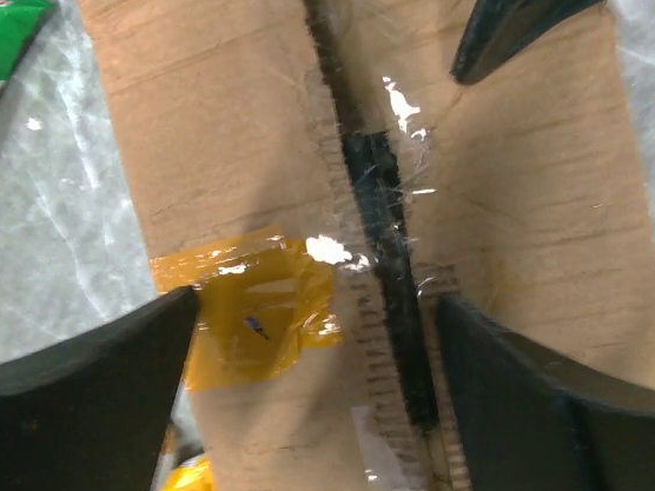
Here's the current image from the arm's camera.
Operator: Identify whichever of point (216, 231) and point (536, 380) lies farther from the camera.
Robot: point (216, 231)
Operator: So how far is point (263, 90) from point (63, 105) (centimetres)? Number only.
Robot: 28.1
Operator: Which is nearer to us in this shot, point (220, 42) or point (63, 105)?
Robot: point (220, 42)
Operator: Estimate the distance between the camera and point (263, 90). Give it in centimetres. Number only.
Robot: 14.1
